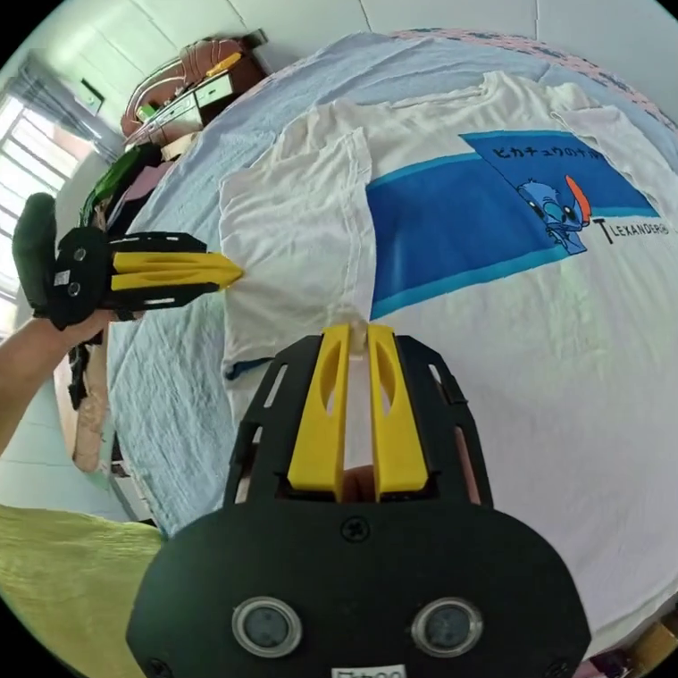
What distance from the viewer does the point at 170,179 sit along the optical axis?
0.399 metres

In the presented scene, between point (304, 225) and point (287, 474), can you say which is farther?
point (304, 225)

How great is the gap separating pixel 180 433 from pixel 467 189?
1.208 feet

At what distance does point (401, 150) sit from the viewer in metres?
0.211

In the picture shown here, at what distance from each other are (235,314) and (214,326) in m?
0.042

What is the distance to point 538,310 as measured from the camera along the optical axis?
0.458 ft

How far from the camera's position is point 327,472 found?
6.1cm

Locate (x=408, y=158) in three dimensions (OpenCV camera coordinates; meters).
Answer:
(0.065, -0.180, 0.206)

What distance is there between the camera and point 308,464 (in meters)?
0.064

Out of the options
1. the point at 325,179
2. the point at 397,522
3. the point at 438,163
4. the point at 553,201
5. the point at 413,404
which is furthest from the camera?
the point at 325,179

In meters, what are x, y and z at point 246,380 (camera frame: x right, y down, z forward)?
(-0.080, 0.035, 0.209)

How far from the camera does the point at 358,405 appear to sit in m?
0.173

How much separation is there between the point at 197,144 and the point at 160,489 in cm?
62.1

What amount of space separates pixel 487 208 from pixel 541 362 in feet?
0.428

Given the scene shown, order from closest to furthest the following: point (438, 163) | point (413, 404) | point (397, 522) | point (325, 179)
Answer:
point (397, 522) < point (413, 404) < point (438, 163) < point (325, 179)

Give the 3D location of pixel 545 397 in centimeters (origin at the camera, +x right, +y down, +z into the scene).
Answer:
(13.5, 3.9, 12.6)

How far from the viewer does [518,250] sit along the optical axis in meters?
0.152

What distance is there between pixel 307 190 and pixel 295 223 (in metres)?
0.044

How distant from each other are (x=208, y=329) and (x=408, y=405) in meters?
0.235

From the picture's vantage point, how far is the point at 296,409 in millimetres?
78

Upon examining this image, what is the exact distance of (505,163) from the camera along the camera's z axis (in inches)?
6.74

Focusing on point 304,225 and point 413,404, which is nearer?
point 413,404

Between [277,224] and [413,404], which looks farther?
[277,224]
